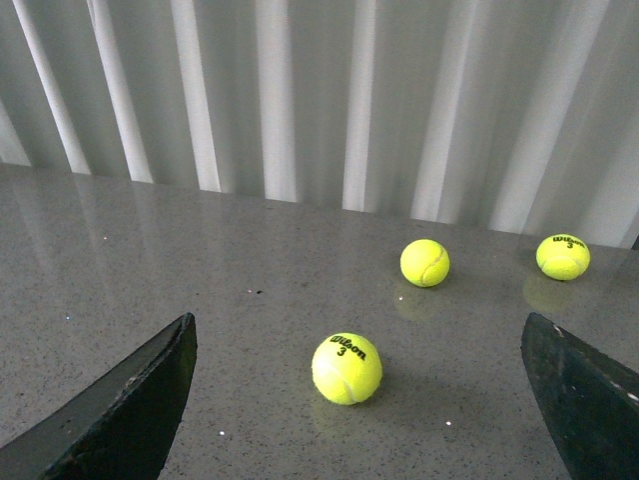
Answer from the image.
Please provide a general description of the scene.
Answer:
Three yellow-green tennis balls rest on a dark, speckled, glossy surface. A pale, pleated backdrop hangs behind them, and two dark gripper fingers extend into view from the lower left and lower right.
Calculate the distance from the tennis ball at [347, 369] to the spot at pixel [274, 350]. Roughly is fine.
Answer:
Around 116 millimeters.
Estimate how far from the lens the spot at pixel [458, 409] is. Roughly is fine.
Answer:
Around 391 millimeters.
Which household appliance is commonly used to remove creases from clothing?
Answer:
A clothes iron.
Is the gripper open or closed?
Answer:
The gripper is open.
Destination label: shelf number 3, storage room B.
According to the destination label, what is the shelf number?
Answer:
Shelf number 3.
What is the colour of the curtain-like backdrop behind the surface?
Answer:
The backdrop is pale grey.
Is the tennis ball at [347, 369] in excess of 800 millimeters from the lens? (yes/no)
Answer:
No.
